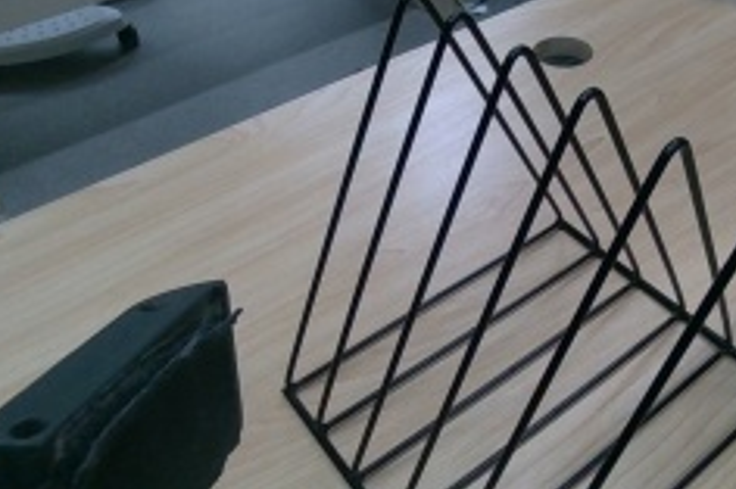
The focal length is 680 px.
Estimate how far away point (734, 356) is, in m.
0.34
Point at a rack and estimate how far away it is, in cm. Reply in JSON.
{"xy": [619, 390], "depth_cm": 33.4}
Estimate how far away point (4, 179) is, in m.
1.36
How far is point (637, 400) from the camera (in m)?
0.33
